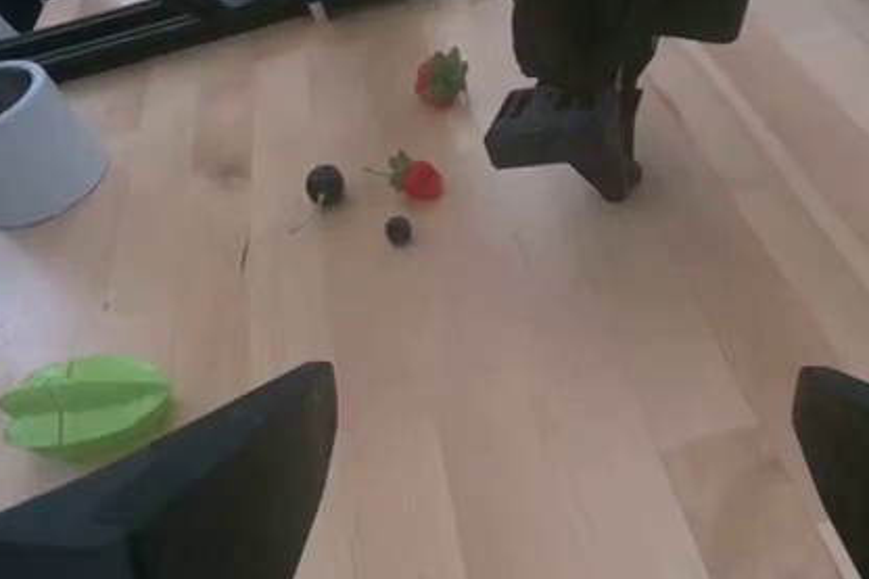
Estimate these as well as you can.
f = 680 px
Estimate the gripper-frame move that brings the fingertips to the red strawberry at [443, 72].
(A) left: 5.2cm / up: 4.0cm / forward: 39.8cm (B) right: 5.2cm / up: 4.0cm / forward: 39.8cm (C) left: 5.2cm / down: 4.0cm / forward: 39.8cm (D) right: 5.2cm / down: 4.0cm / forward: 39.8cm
A
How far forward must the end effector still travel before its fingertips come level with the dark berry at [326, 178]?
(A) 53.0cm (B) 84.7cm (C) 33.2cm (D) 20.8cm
C
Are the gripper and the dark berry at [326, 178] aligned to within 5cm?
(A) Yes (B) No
B
